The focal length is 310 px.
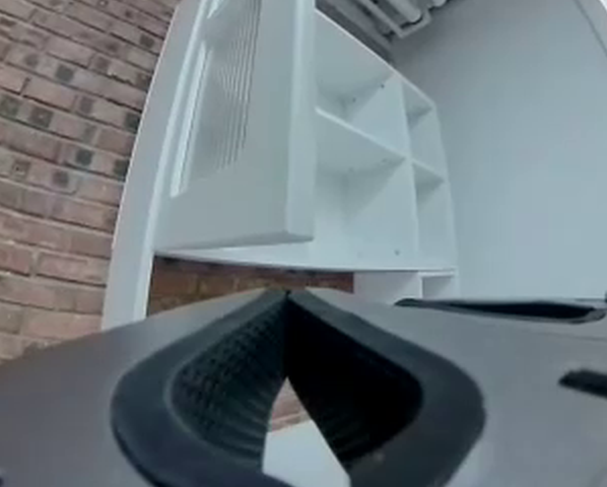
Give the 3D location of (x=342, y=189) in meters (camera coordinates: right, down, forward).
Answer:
(0.135, -0.183, 1.056)

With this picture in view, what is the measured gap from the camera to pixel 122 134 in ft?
2.053

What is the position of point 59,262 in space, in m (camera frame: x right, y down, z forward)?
(-0.493, 0.070, 0.546)

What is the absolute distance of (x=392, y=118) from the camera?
3.076 feet

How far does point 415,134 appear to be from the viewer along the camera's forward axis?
116.1cm

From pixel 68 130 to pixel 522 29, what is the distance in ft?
6.265

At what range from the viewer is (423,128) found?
114.9 cm

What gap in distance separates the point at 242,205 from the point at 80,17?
804mm

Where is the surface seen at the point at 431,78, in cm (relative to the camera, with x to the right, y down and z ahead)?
(74.7, -89.1, 148.3)

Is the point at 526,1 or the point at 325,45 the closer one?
the point at 325,45

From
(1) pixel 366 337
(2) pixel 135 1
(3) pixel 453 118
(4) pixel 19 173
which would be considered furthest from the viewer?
(3) pixel 453 118

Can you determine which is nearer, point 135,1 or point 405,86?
point 135,1

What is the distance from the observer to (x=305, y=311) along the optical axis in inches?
4.20

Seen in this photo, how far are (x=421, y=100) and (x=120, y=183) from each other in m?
1.092

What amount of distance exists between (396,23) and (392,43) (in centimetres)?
31.0

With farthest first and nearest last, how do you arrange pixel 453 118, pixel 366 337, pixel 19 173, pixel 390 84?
pixel 453 118 → pixel 390 84 → pixel 19 173 → pixel 366 337

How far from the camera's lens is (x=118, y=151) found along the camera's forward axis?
0.622m

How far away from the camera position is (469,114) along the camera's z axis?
4.379ft

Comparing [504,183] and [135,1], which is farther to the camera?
[504,183]

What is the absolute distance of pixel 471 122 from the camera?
4.359ft

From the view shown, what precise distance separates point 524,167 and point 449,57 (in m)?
0.754

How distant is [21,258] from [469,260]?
1.551 m

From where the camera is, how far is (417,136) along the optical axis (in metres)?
1.155
